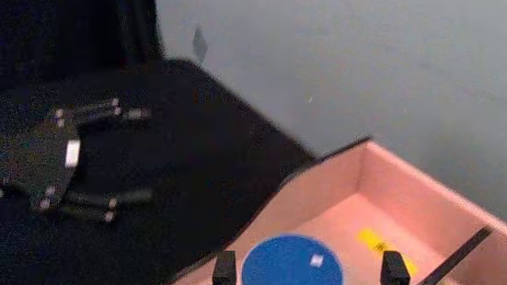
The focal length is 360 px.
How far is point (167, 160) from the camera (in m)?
0.484
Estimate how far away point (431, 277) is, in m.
0.197
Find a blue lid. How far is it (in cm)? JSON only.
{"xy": [291, 274], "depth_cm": 18.5}
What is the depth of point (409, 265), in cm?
26.1
